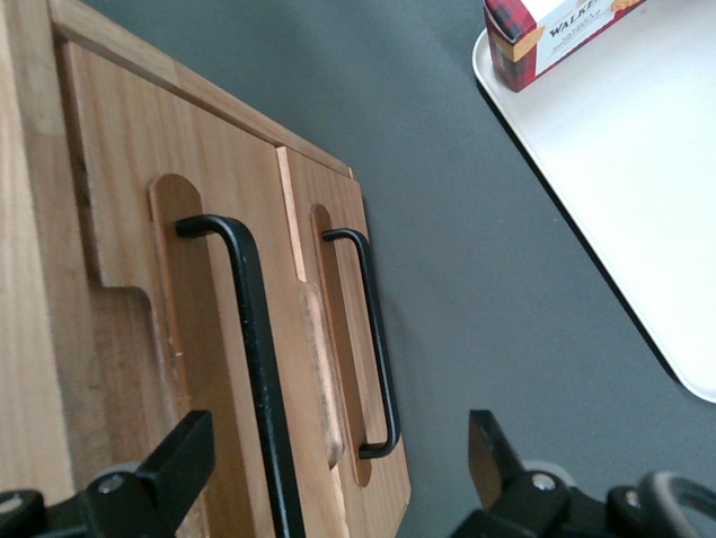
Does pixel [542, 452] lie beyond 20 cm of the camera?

yes

